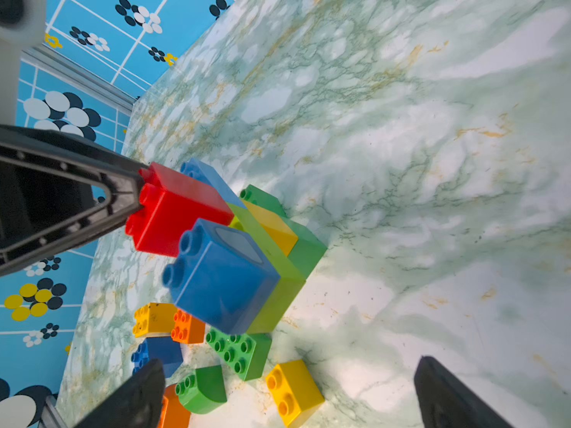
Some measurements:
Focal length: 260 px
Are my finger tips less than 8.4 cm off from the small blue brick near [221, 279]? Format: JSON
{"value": true}
